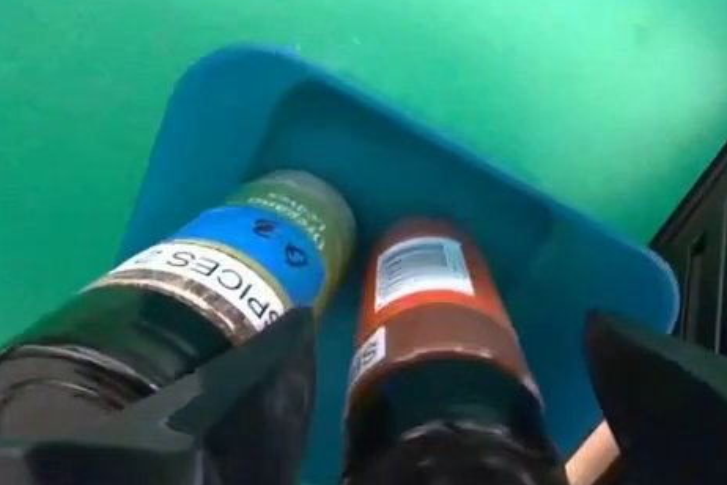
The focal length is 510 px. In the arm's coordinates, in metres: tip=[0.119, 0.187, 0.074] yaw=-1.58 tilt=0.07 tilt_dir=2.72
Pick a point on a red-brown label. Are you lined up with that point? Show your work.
Red-brown label: pixel (431, 326)
Where the gripper would land: (454, 328)
Error right in the picture ~ -0.005 m
Error up in the picture ~ 0.008 m
Picture right, in the arm's axes = (cos(yaw), sin(yaw)) = (cos(-1.58), sin(-1.58)) = (-0.009, -1.000)
Picture up, in the arm's axes = (-sin(yaw), cos(yaw)) = (1.000, -0.009)
Move = error right * picture right + error up * picture up = -0.005 * (-0.009, -1.000) + 0.008 * (1.000, -0.009) = (0.008, 0.005) m
New position = tip + move = (0.119, 0.187) + (0.008, 0.005) = (0.127, 0.192) m
Length of the move = sqrt(0.008**2 + 0.005**2) = 0.009 m
Lined up (within 0.02 m)? 0.009 < 0.02, so yes
